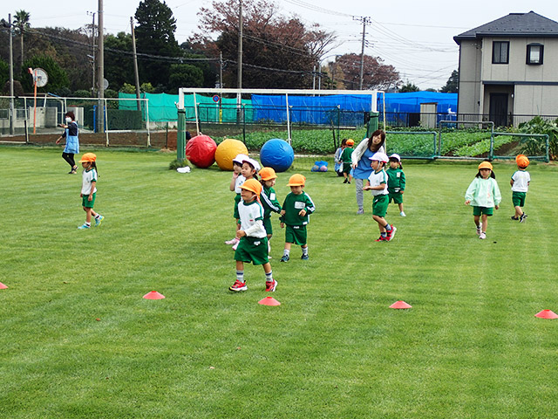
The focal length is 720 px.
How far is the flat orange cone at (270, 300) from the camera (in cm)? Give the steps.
Opposite edges: (258, 301), (280, 304)
Real span ≈ 25.4 cm
Apparent span = sqrt((280 - 258)^2 + (304 - 301)^2) = 22 px
Depth = focal length * real span / apparent span = 720 * 25.4 / 22 = 831.3 cm
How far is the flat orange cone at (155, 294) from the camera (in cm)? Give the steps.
Opposite edges: (143, 295), (165, 297)
Real span ≈ 25.2 cm
Apparent span = sqrt((165 - 143)^2 + (297 - 295)^2) = 22 px
Depth = focal length * real span / apparent span = 720 * 25.2 / 22 = 824.7 cm
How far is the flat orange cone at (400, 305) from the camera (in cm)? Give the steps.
Opposite edges: (389, 306), (412, 306)
Real span ≈ 25.9 cm
Apparent span = 412 - 389 = 23 px
Depth = focal length * real span / apparent span = 720 * 25.9 / 23 = 810.8 cm
